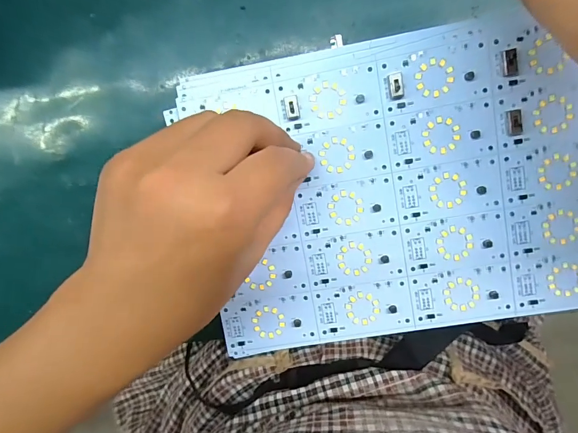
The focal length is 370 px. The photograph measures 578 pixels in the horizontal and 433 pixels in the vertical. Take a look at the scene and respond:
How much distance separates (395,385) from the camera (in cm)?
25.3

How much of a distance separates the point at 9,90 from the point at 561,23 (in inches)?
14.19

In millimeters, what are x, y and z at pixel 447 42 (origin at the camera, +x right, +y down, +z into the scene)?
(88, -96, 202)

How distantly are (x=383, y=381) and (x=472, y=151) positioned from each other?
0.536ft

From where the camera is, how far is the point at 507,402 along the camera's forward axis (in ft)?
1.000

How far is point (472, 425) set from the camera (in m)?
0.195

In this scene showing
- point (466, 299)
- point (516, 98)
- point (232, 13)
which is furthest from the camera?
point (232, 13)

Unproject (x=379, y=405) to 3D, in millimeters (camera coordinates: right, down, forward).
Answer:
(57, 118, 230)

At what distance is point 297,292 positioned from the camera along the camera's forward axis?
231 millimetres

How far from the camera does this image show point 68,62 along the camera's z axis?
283mm

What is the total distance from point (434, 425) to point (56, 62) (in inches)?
14.04

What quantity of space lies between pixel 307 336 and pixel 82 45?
0.902ft

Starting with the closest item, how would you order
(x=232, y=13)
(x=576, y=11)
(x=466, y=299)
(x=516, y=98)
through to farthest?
(x=576, y=11), (x=516, y=98), (x=466, y=299), (x=232, y=13)

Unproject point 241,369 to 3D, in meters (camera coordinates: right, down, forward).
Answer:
(-0.039, 0.128, 0.305)

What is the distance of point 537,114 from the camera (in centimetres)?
20.2

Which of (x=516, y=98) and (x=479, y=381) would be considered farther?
(x=479, y=381)

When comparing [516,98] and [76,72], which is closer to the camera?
[516,98]

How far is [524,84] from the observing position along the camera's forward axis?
0.659ft

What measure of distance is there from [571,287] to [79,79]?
36.7cm

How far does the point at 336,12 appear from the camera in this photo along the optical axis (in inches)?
10.35

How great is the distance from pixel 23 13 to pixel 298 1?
21.3 centimetres

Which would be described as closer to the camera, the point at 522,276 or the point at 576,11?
the point at 576,11

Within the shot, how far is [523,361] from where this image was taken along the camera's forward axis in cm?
38.2
